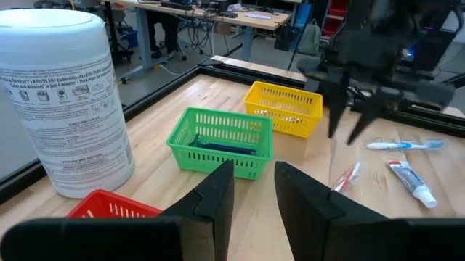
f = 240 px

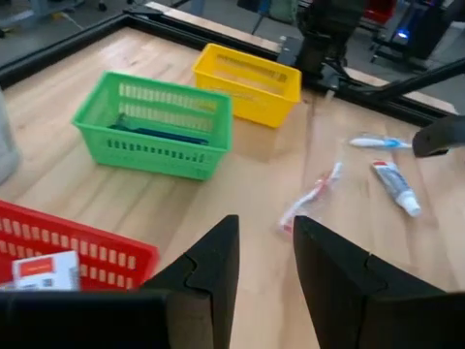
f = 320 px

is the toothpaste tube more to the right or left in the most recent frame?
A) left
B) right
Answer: B
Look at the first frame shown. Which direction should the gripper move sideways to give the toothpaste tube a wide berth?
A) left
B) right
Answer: A
